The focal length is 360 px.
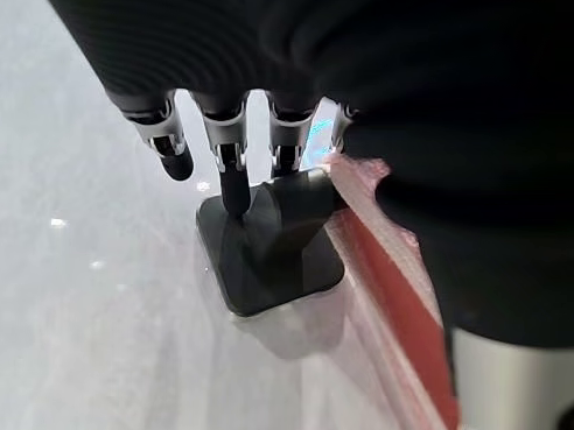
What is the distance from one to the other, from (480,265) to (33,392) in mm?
219

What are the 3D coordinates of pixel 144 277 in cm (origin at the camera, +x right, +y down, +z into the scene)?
(-8.5, 3.7, 20.9)

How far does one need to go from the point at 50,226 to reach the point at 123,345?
85 mm

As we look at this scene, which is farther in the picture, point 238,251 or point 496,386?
point 238,251

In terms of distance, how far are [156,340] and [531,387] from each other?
181 mm

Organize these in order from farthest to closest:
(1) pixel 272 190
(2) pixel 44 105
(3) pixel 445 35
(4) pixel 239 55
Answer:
(2) pixel 44 105
(1) pixel 272 190
(4) pixel 239 55
(3) pixel 445 35

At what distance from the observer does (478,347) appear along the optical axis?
0.216 ft

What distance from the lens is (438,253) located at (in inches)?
2.43

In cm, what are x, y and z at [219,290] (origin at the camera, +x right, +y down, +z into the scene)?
(-4.0, 4.5, 21.2)

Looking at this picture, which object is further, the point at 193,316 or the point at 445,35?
the point at 193,316

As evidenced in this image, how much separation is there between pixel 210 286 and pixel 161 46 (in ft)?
0.528

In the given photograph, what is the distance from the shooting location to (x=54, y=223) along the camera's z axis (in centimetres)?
21.3

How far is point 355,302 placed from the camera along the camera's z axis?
22.3 centimetres

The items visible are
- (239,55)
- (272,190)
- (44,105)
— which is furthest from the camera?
(44,105)

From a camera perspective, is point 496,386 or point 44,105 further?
point 44,105

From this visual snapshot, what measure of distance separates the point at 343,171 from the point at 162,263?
12.0cm

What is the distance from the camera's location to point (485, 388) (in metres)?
0.069

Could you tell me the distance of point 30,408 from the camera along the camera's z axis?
17.4 cm

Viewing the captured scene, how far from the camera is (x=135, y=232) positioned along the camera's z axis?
21.9cm

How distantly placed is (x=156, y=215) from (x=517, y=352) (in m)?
0.204

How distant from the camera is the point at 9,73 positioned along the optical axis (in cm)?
24.2

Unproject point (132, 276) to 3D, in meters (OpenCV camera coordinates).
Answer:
(-0.091, 0.037, 0.208)

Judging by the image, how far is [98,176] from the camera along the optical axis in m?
0.228
